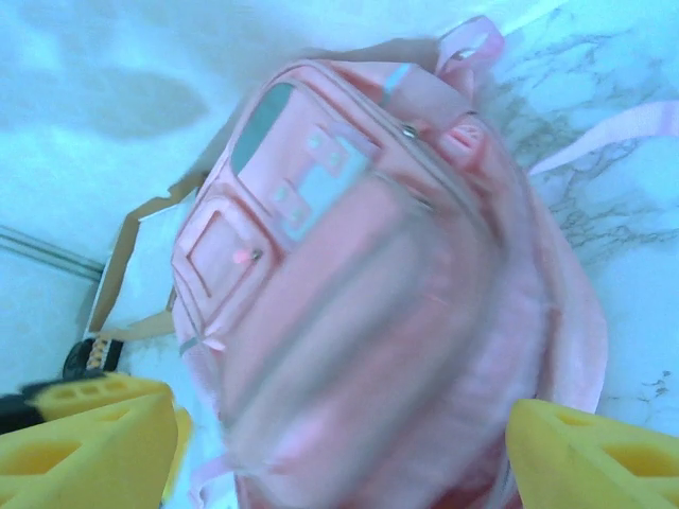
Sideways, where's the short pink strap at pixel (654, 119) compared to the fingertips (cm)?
right by 22.5

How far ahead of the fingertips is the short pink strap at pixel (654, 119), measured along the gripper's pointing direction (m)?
0.247

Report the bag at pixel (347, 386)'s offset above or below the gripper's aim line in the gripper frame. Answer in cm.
down by 9.9

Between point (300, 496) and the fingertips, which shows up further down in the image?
point (300, 496)

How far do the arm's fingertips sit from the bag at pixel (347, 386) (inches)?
6.2

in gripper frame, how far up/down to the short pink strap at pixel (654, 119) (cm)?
up by 3.8

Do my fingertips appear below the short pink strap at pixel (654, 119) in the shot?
yes

